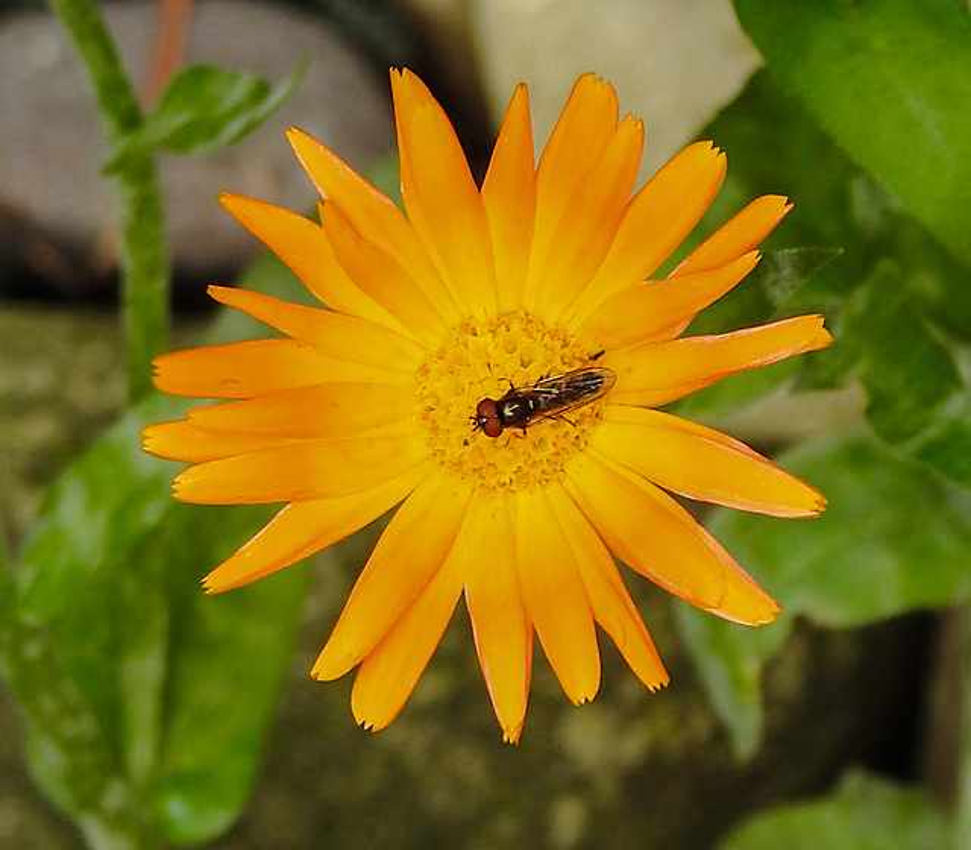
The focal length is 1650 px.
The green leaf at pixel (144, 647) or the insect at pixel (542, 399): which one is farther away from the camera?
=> the green leaf
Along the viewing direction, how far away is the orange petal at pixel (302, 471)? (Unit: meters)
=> approximately 0.095 meters
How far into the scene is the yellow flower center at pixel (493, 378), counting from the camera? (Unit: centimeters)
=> approximately 10.5 centimeters
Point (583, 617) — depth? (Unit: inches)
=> approximately 3.8 inches
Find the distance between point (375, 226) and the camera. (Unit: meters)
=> approximately 0.094 meters
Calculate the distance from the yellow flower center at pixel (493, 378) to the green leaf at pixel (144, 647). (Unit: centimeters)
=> approximately 3.7 centimeters
